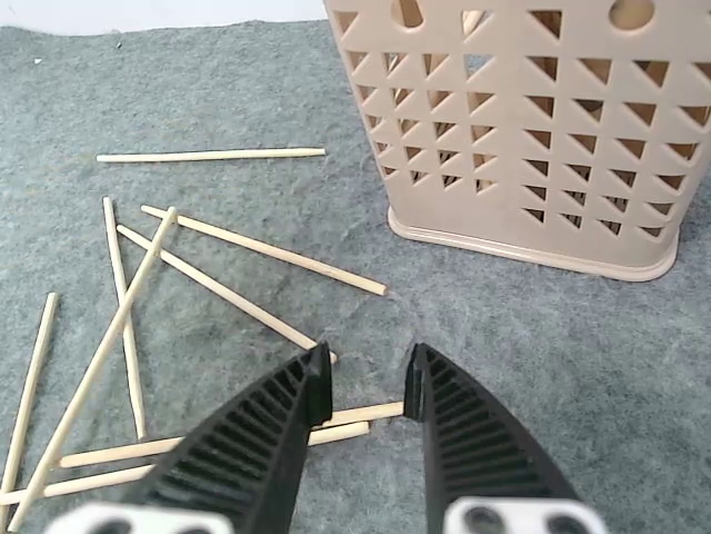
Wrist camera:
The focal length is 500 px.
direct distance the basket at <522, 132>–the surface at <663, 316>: 0.109m
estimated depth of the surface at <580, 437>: 0.206m
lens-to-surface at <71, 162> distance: 0.412m
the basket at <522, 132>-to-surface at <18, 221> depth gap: 0.192m
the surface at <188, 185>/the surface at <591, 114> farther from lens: the surface at <188, 185>
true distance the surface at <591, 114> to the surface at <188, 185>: 0.275m
